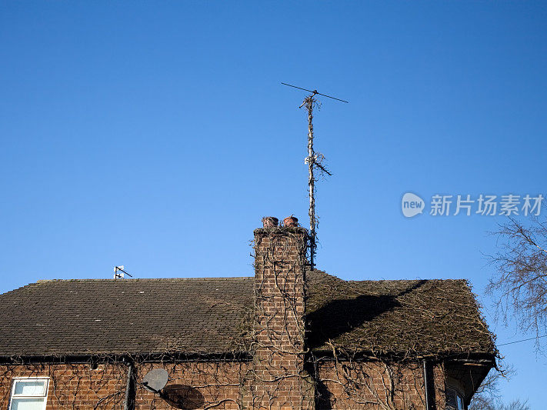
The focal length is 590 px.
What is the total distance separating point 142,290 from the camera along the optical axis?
1866 centimetres

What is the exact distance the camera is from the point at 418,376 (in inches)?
551

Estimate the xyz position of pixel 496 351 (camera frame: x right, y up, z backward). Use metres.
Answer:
(5.27, -3.46, -14.13)

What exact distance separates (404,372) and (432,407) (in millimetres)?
984

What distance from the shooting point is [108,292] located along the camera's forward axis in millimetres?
18627

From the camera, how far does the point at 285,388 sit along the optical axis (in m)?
13.8

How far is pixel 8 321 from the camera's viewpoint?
16.8 metres

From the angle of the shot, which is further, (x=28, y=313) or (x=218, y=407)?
(x=28, y=313)

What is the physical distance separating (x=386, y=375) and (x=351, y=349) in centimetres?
99

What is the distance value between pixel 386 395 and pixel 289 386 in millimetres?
2254

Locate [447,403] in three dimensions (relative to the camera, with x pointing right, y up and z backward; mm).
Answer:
(4110, -4696, -14125)

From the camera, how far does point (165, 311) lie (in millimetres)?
16909

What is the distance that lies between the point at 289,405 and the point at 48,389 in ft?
19.6

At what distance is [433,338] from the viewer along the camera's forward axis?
14575mm

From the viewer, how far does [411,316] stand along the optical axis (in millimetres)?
15767

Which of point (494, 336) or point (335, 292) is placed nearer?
point (494, 336)

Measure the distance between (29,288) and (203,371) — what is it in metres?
8.09

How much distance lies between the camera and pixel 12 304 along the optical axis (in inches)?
712

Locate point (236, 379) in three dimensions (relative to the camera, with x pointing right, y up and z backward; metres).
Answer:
(-0.89, -4.19, -14.26)

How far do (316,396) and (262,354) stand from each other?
5.16 feet
